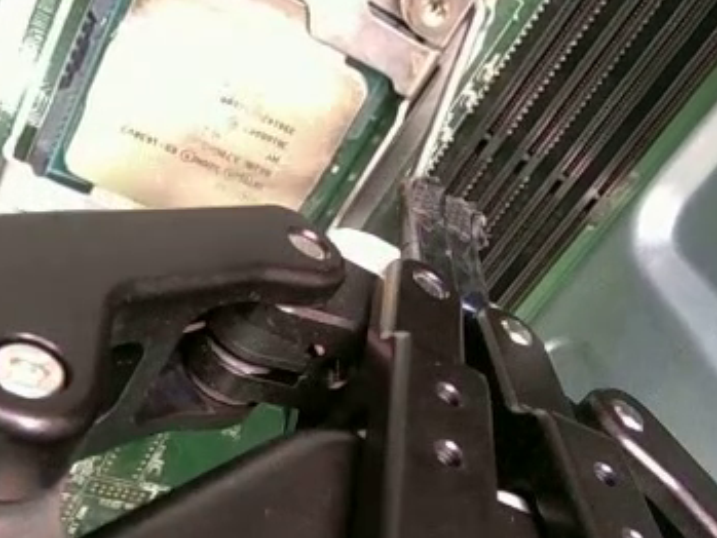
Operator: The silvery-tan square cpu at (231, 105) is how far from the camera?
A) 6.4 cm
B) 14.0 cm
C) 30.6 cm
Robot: B)
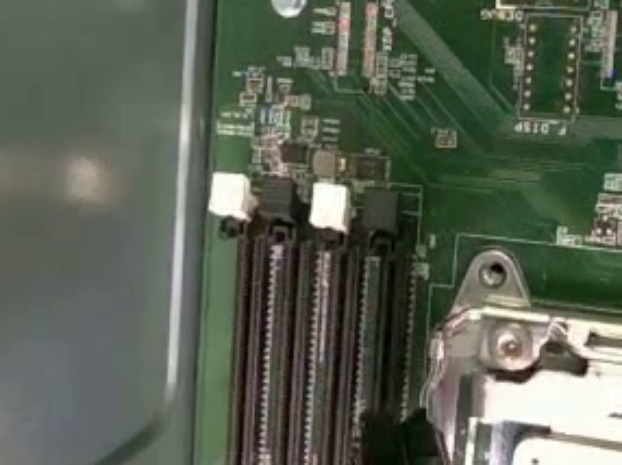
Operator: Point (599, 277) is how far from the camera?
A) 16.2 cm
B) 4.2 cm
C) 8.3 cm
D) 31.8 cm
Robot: A)
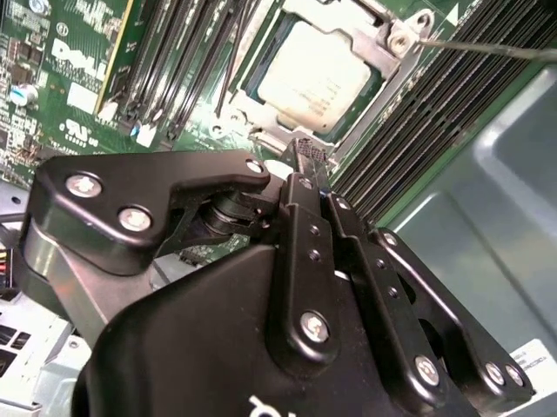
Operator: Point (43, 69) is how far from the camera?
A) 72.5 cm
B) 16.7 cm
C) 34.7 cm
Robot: B)
